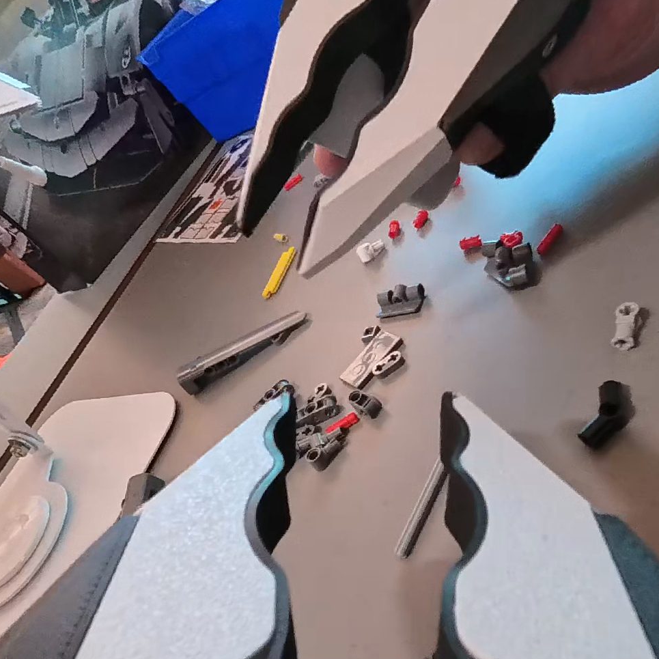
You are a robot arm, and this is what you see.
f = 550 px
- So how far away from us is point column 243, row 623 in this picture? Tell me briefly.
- Point column 243, row 623 sits 6.7 cm from the camera.
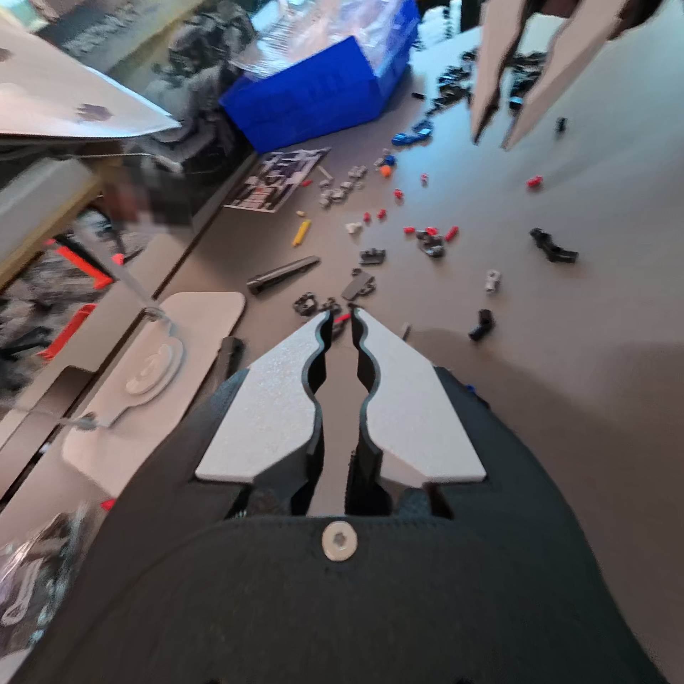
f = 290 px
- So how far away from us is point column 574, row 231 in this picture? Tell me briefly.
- Point column 574, row 231 sits 21.2 cm from the camera.
